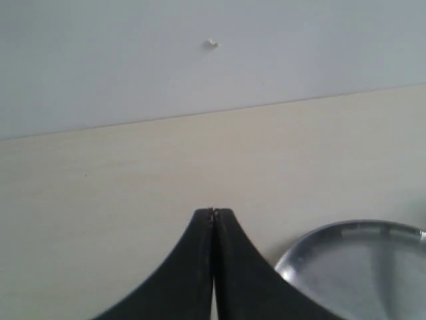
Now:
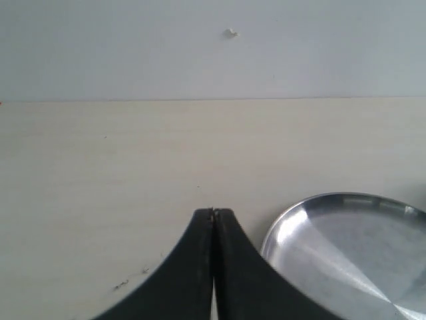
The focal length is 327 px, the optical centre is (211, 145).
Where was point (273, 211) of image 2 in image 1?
[274, 252]
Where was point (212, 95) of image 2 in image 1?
[199, 109]
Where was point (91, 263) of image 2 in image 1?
out of view
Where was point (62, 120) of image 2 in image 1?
[39, 158]
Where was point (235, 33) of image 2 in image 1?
[216, 44]
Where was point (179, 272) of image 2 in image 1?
on the gripper
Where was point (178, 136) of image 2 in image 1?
[165, 164]
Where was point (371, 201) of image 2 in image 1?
[379, 229]
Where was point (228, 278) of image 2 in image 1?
on the gripper
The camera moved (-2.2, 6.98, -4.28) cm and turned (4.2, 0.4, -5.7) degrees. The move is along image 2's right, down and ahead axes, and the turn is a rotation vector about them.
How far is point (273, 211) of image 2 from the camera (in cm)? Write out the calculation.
In image 1: (274, 252)
Lens distortion: small
Corrected for the turn = (274, 252) rotated by (-4.2, -0.4, 5.7) degrees = (261, 285)
Parallax in y = 285 - 211 = 74 px
Pixels from centre = 285 - 145 = 140 px
Depth = (focal length * move down - pixels from centre * move ahead) / parallax = (327 * 6.98 - 140 * (-4.28)) / 74 = (2282.46 - (-599.2)) / 74 = 2881.66 / 74 = 38.9 cm
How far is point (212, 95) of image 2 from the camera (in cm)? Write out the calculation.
In image 1: (199, 109)
Lens distortion: small
Corrected for the turn = (199, 109) rotated by (-4.2, -0.4, 5.7) degrees = (199, 132)
Parallax in y = 132 - 95 = 37 px
Pixels from centre = 132 - 145 = -13 px
Depth = (focal length * move down - pixels from centre * move ahead) / parallax = (327 * 6.98 - (-13) * (-4.28)) / 37 = (2282.46 - 55.64) / 37 = 2226.82 / 37 = 60.2 cm
